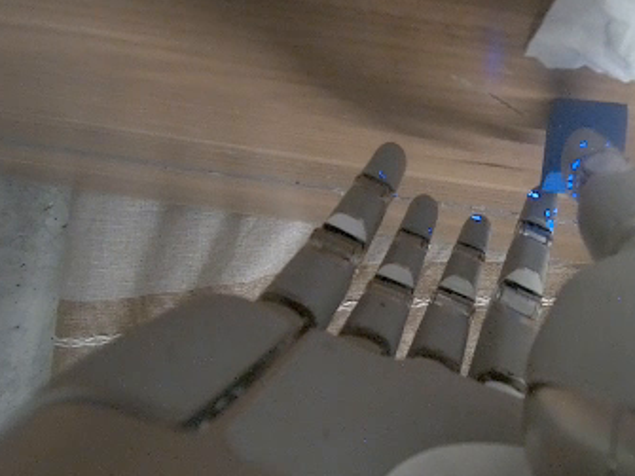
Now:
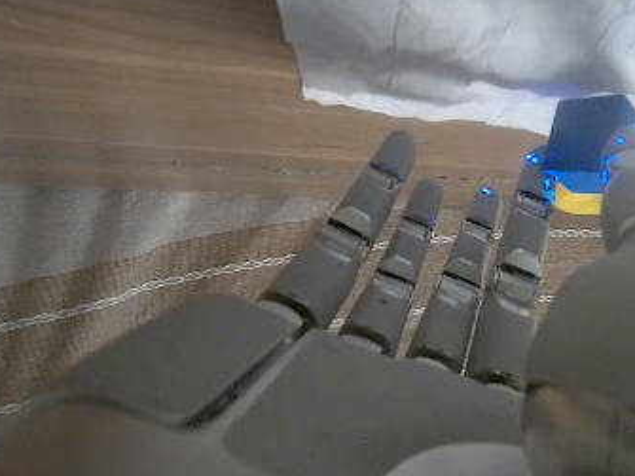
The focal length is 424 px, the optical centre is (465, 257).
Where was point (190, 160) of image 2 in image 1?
[315, 179]
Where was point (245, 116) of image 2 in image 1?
[407, 103]
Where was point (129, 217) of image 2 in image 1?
[244, 242]
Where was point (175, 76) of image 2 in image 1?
[338, 6]
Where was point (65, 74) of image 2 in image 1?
[190, 7]
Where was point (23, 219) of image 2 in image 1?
[153, 234]
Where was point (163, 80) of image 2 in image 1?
[319, 17]
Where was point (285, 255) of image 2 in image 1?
hidden
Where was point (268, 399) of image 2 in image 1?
on the gripper
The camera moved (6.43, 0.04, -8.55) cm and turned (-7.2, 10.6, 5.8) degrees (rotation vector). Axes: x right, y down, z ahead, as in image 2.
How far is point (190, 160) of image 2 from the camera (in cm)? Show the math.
Match in image 1: (315, 179)
Lens distortion: small, but non-square pixels can throw off triangulation
Depth ≈ 37.8 cm
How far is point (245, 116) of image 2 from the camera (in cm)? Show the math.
Match in image 1: (407, 103)
Lens distortion: small, but non-square pixels can throw off triangulation
Depth ≈ 23.9 cm
